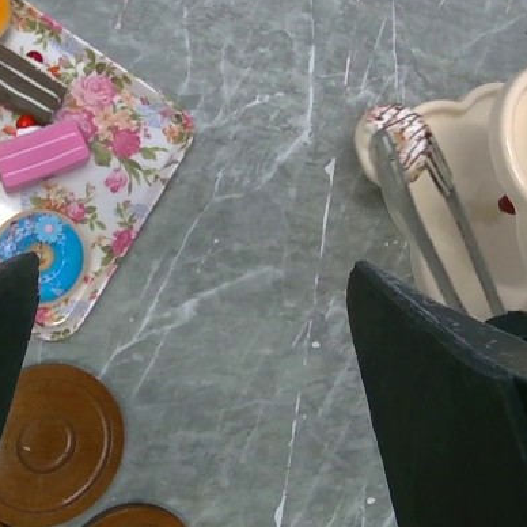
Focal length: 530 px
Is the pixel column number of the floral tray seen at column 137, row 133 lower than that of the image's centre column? yes
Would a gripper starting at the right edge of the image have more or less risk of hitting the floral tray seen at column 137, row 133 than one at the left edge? less
